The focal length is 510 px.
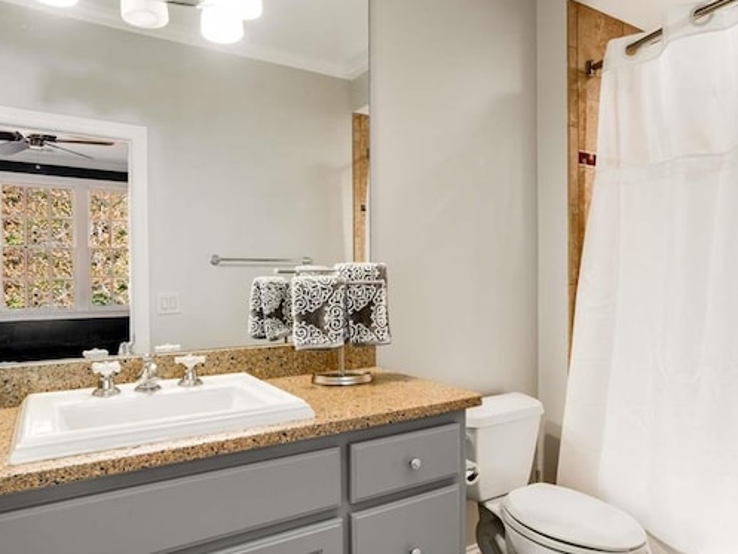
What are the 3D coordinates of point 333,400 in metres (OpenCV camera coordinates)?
(-0.09, 0.32, 1.32)

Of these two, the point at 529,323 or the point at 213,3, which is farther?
the point at 529,323

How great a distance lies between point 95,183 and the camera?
1.42 m

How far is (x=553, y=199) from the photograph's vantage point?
2147mm

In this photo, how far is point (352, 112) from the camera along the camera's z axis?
5.90ft

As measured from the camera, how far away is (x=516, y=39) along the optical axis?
2160 mm

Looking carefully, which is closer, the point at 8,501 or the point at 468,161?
the point at 8,501

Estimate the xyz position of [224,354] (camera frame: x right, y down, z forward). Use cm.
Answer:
(-43, 23, 156)

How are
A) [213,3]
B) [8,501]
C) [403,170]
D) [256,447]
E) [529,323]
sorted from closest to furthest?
[8,501], [256,447], [213,3], [403,170], [529,323]

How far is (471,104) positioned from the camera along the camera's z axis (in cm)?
202

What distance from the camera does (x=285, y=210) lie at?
1694 millimetres

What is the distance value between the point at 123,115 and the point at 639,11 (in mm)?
2023

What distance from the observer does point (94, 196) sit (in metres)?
1.41

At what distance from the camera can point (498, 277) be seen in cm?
210

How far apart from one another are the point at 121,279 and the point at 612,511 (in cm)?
162

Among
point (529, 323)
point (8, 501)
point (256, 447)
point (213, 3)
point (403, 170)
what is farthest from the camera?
point (529, 323)

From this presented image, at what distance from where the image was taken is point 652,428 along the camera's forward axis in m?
1.73

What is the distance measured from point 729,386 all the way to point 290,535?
1363 mm

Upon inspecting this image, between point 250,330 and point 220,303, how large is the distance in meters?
0.12

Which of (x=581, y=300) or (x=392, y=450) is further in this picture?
(x=581, y=300)

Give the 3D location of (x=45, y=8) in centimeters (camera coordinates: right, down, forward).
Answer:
(-83, -69, 136)

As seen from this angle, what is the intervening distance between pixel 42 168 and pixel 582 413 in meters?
1.94

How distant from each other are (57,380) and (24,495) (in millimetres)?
552
